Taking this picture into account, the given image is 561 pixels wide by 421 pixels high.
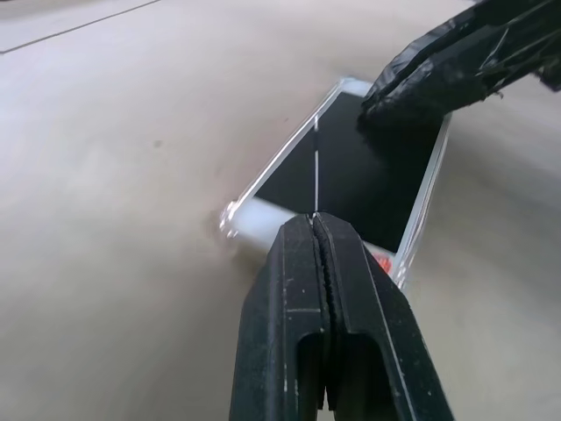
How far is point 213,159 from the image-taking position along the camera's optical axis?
0.13 meters

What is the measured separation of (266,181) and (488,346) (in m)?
0.09

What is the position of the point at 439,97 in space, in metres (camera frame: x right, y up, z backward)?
(0.064, 0.046, -0.138)

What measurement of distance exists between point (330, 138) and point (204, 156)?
2.09 inches

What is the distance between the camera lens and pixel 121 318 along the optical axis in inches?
3.53

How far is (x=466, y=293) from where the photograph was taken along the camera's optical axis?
0.365 ft

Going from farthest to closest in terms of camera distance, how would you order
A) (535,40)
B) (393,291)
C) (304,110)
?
(304,110)
(535,40)
(393,291)

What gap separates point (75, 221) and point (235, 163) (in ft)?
0.19

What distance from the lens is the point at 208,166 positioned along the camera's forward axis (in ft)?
0.43

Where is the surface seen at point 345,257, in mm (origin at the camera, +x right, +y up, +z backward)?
(13, -9, -68)

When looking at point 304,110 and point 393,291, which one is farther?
point 304,110

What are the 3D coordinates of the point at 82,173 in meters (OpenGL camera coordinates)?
(-0.070, 0.014, -0.121)

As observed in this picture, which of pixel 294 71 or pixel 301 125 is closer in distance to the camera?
pixel 301 125

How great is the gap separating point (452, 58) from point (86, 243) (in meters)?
0.14

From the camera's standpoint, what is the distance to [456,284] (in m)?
0.11

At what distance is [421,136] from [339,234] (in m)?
0.10

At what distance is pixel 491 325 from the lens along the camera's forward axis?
0.10 metres

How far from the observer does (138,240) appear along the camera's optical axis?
106 millimetres

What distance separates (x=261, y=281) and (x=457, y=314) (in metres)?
0.07

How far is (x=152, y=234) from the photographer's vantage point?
0.11m

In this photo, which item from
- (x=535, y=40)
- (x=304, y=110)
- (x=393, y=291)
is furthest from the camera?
(x=304, y=110)

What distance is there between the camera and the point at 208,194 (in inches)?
4.81
